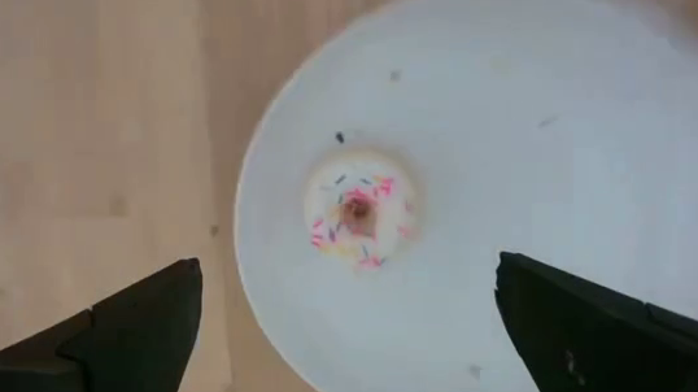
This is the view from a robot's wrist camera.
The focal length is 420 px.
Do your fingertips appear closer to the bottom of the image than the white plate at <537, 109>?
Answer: yep
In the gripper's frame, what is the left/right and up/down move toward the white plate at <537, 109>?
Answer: right by 8.4 cm, up by 2.9 cm
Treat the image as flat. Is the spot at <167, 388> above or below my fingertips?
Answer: below
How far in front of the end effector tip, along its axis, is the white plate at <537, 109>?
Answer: 7.6 cm
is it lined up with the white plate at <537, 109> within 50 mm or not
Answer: nope
